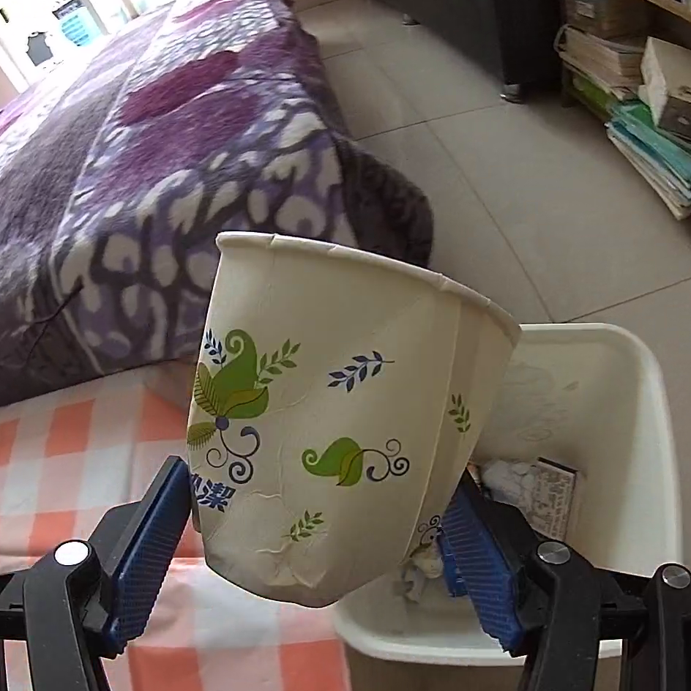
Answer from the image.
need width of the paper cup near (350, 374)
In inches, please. 2.4
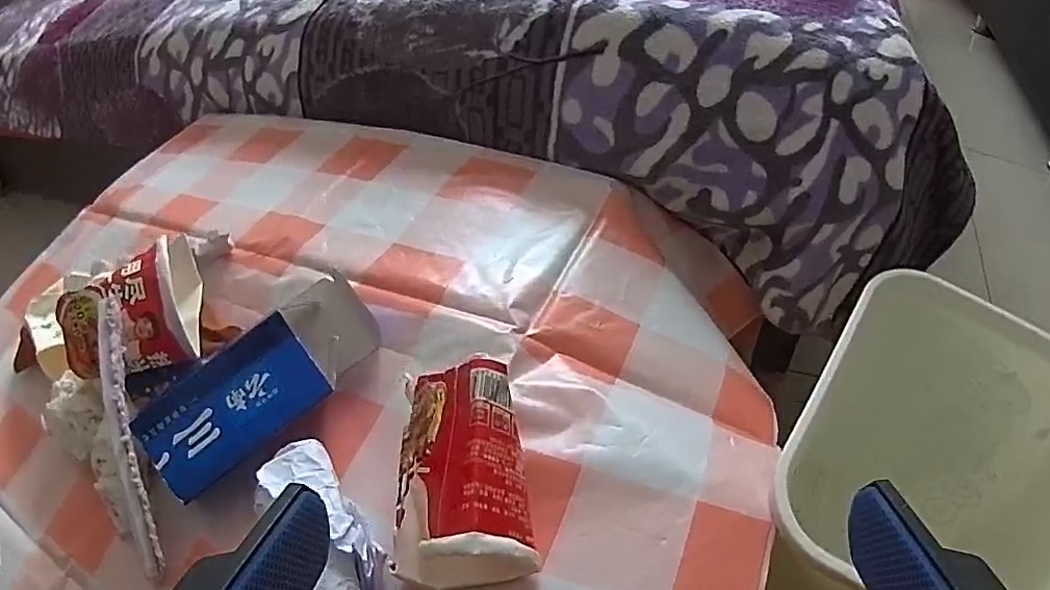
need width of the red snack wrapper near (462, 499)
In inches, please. 2.0
